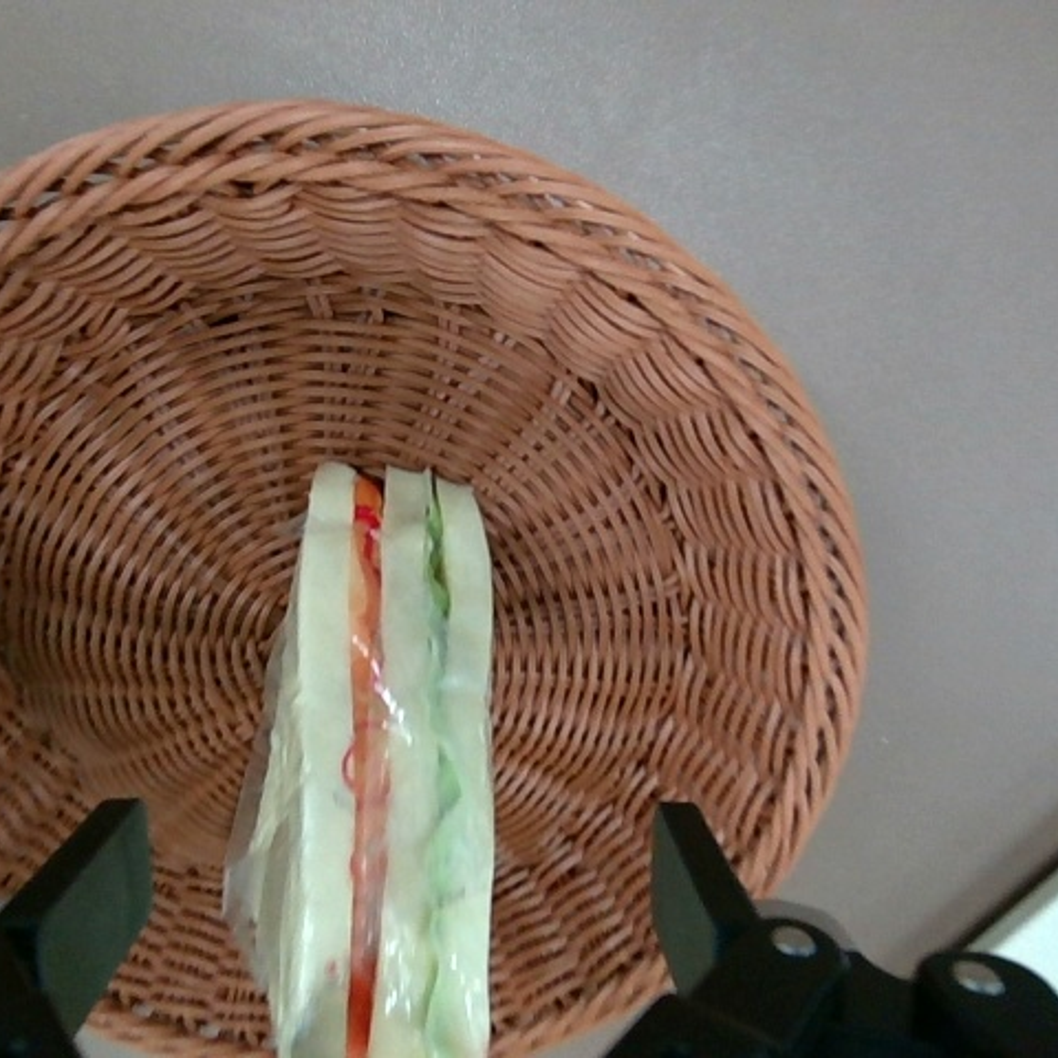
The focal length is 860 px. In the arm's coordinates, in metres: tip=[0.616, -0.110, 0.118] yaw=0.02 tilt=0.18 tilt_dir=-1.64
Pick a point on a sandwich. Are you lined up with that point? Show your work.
Sandwich: at (366, 818)
Going straight down, the gripper lands at: (422, 687)
Gap right in the image: about -0.012 m
Gap up in the image: about -0.020 m
Image right, in the arm's axes = (cos(yaw), sin(yaw)) = (cos(0.02), sin(0.02)) = (1.000, 0.020)
Image up, in the arm's axes = (-sin(yaw), cos(yaw)) = (-0.020, 1.000)
Move = gap right * image right + gap up * image up = -0.012 * (1.000, 0.020) + (-0.020) * (-0.020, 1.000) = (-0.012, -0.020) m
Goal = tip + move = (0.616, -0.110) + (-0.012, -0.020) = (0.604, -0.130) m
Distance to move = sqrt((-0.012)^2 + (-0.020)^2) = 0.023 m
Lined up (within 0.02 m)? 0.023 >= 0.02, so no
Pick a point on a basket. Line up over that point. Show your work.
Basket: at (45, 439)
Going straight down, the gripper lands at: (422, 687)
Gap right in the image: about -0.114 m
Gap up in the image: about 0.048 m
Image right, in the arm's axes = (cos(yaw), sin(yaw)) = (cos(0.02), sin(0.02)) = (1.000, 0.020)
Image up, in the arm's axes = (-sin(yaw), cos(yaw)) = (-0.020, 1.000)
Move = gap right * image right + gap up * image up = -0.114 * (1.000, 0.020) + 0.048 * (-0.020, 1.000) = (-0.115, 0.046) m
Goal = tip + move = (0.616, -0.110) + (-0.115, 0.046) = (0.501, -0.064) m
Distance to move = sqrt((-0.115)^2 + 0.046^2) = 0.124 m
Lined up already (within 0.02 m)? 0.124 >= 0.02, so no
